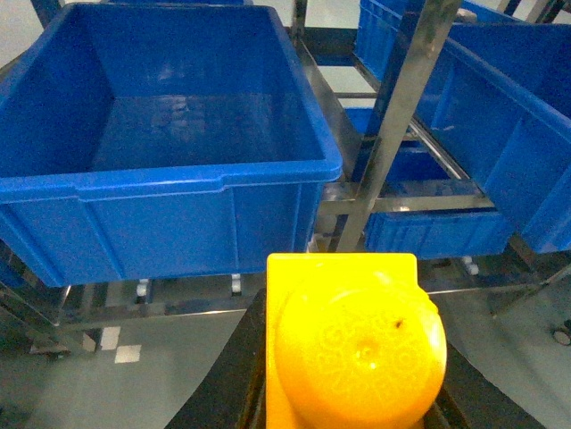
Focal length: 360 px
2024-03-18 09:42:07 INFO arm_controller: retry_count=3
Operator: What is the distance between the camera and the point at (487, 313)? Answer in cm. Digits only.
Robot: 124.0
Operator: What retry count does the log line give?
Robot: 3
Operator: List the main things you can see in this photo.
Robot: Blue bins, metal frame, yellow object, grey floor
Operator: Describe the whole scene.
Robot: The camera looks down at open blue containers set on and around a metal frame. A bright yellow object with a rounded front is close to the camera at the bottom, with dark parts on either side of it. A smooth grey floor shows beneath the frame.
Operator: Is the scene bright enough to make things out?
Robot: Yes, the scene is lit well enough to see the main shapes and colours clearly.
